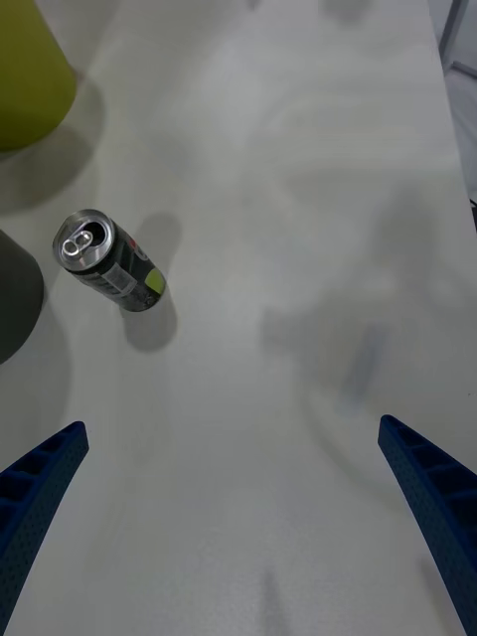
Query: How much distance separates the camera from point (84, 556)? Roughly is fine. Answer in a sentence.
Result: That's 33cm.
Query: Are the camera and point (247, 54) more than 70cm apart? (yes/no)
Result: no
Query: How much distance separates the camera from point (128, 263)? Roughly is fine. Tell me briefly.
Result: 32cm or so.
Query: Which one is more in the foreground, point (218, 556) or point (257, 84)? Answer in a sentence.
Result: Point (218, 556) is nearer.
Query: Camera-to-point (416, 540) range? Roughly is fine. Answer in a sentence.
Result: I'd say 28cm.
